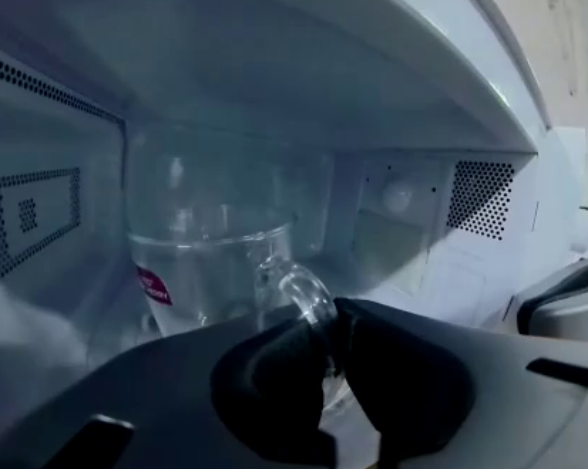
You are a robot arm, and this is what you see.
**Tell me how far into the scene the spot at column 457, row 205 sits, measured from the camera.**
The camera is 0.149m from the spot at column 457, row 205.

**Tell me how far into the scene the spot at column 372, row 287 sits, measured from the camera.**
The camera is 0.269m from the spot at column 372, row 287.

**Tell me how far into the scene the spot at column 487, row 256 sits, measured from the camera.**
The camera is 0.130m from the spot at column 487, row 256.

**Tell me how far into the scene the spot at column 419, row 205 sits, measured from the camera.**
The camera is 0.187m from the spot at column 419, row 205.

